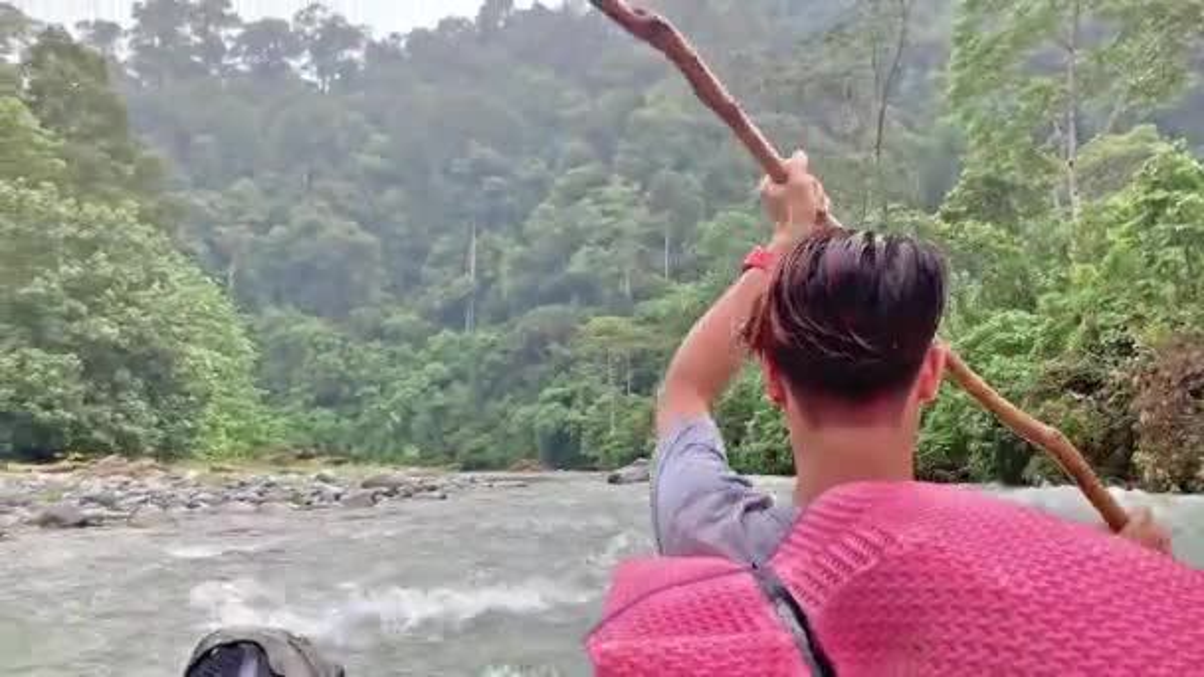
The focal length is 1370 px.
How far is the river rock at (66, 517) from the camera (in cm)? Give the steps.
Edge pixels: (31, 520), (100, 517)
Physical size ≈ 37.4 cm
Size in pixels = sqrt((100 - 31)^2 + (520 - 517)^2) = 69 px
Distance = focal length * physical size / size in pixels = 1370 * 37.4 / 69 = 742.6 cm
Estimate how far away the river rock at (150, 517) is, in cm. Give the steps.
Edge pixels: (126, 521), (173, 514)
Physical size ≈ 26.0 cm
Size in pixels = sqrt((173 - 126)^2 + (521 - 514)^2) = 48 px
Distance = focal length * physical size / size in pixels = 1370 * 26.0 / 48 = 742.1 cm
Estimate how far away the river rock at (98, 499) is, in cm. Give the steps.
Edge pixels: (80, 497), (119, 503)
Physical size ≈ 24.3 cm
Size in pixels = sqrt((119 - 80)^2 + (503 - 497)^2) = 39 px
Distance = focal length * physical size / size in pixels = 1370 * 24.3 / 39 = 853.6 cm
